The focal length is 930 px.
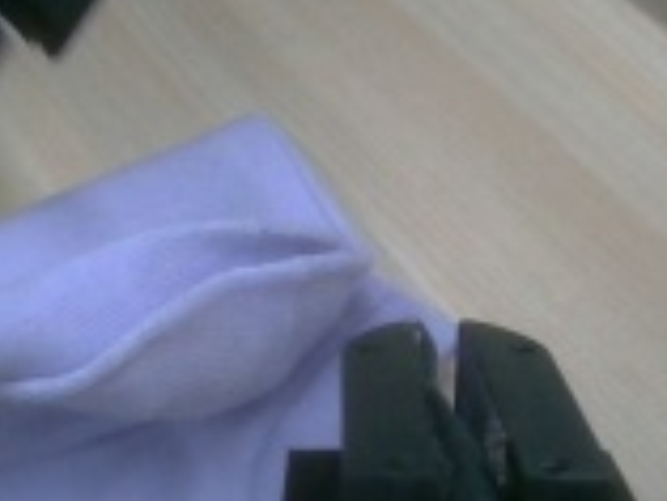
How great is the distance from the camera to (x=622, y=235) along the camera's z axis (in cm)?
18.5

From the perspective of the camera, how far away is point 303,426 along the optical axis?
0.533ft

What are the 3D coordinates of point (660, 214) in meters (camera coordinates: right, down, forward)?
(0.066, -0.007, 0.187)

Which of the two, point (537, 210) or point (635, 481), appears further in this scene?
point (537, 210)

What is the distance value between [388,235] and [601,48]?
7.1 centimetres

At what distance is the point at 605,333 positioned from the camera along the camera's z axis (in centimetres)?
17.2

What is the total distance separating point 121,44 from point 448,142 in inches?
3.27

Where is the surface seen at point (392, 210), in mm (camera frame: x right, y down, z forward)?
(12, -8, 192)

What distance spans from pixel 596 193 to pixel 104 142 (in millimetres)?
107

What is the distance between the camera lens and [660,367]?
167mm

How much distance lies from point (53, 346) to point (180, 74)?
89 millimetres

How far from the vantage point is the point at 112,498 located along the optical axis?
0.157 metres

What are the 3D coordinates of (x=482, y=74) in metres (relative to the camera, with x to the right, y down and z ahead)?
(0.034, -0.040, 0.213)

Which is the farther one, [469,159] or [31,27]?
[469,159]

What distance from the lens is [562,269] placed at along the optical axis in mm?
181

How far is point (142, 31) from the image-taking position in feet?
0.747

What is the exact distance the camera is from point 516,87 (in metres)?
0.210

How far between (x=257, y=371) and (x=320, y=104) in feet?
0.246

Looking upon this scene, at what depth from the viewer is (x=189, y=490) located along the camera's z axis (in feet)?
0.517

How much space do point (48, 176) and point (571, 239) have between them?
0.111m

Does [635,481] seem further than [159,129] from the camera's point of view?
No
